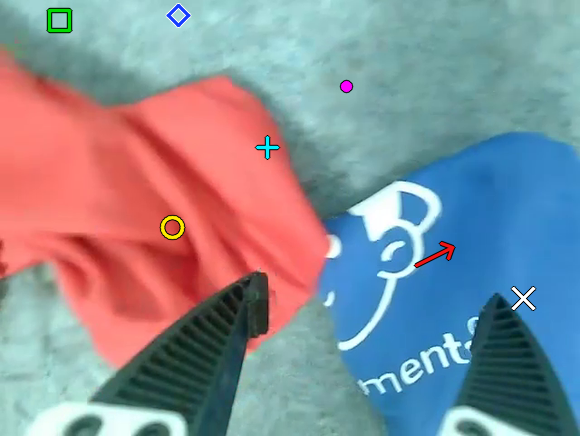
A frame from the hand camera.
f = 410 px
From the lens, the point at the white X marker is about 18.0 centimetres away.
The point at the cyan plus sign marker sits 18.9 centimetres from the camera.
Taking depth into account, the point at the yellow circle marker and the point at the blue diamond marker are 9.7 centimetres apart.
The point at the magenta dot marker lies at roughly 19.5 centimetres from the camera.
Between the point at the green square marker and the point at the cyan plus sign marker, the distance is 11.1 centimetres.
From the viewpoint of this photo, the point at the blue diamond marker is 18.7 centimetres away.
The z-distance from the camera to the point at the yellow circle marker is 19.8 centimetres.
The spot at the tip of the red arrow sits 18.2 centimetres from the camera.
